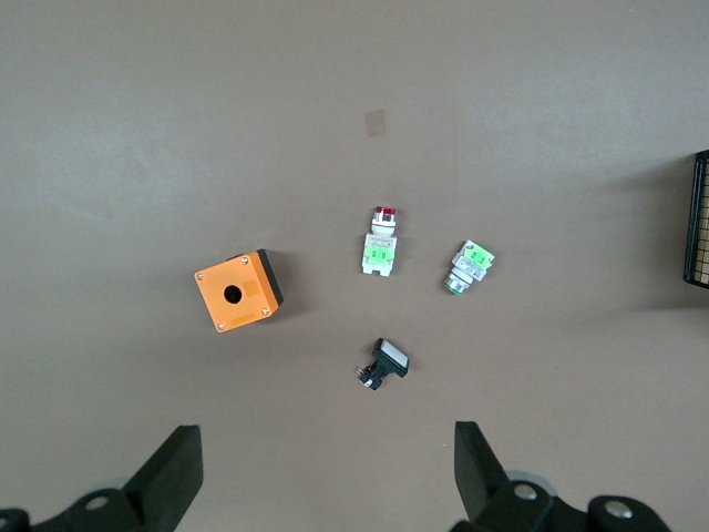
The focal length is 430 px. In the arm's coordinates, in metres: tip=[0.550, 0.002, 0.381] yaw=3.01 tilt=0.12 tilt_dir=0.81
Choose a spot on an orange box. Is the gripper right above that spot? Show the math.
Orange box: pixel (238, 290)
Where the gripper would land: (371, 265)
Error right in the picture ~ -0.157 m
Error up in the picture ~ -0.026 m
Picture right, in the arm's axes = (cos(yaw), sin(yaw)) = (cos(3.01), sin(3.01)) = (-0.991, 0.131)
Picture up, in the arm's axes = (-sin(yaw), cos(yaw)) = (-0.131, -0.991)
Move = error right * picture right + error up * picture up = -0.157 * (-0.991, 0.131) + (-0.026) * (-0.131, -0.991) = (0.159, 0.005) m
Target = tip + move = (0.550, 0.002) + (0.159, 0.005) = (0.709, 0.007) m
Distance to move = sqrt(0.159**2 + 0.005**2) = 0.159 m
Lined up (within 0.02 m)? 0.159 >= 0.02, so no
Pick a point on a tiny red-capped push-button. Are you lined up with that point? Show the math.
Tiny red-capped push-button: pixel (379, 245)
Where the gripper would land: (371, 265)
Error right in the picture ~ 0.010 m
Error up in the picture ~ 0.025 m
Picture right, in the arm's axes = (cos(yaw), sin(yaw)) = (cos(3.01), sin(3.01)) = (-0.991, 0.131)
Picture up, in the arm's axes = (-sin(yaw), cos(yaw)) = (-0.131, -0.991)
Move = error right * picture right + error up * picture up = 0.010 * (-0.991, 0.131) + 0.025 * (-0.131, -0.991) = (-0.013, -0.023) m
Target = tip + move = (0.550, 0.002) + (-0.013, -0.023) = (0.537, -0.021) m
Distance to move = sqrt((-0.013)**2 + (-0.023)**2) = 0.026 m
Lined up (within 0.02 m)? 0.026 >= 0.02, so no
